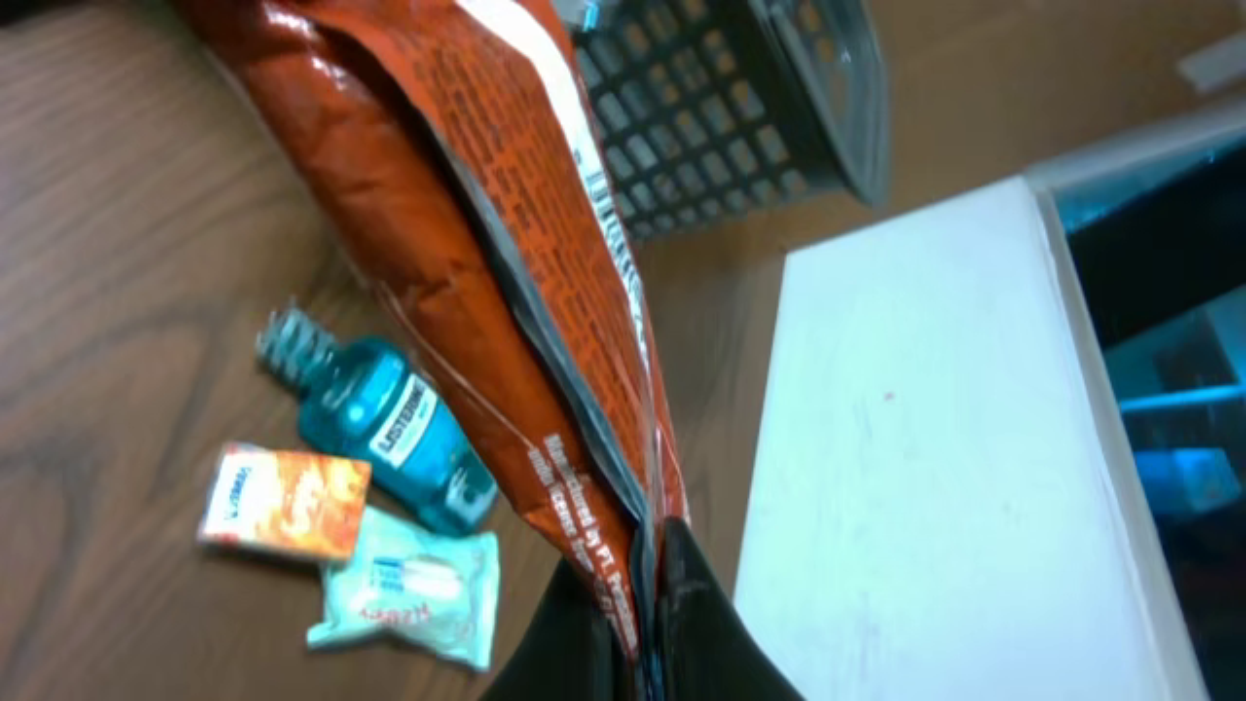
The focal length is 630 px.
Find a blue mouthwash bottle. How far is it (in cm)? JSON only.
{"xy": [374, 415], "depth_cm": 36.9}
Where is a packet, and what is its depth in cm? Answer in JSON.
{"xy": [413, 590], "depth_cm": 36.5}
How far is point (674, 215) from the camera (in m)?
0.509
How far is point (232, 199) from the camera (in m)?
0.372
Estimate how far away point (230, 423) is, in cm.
34.4
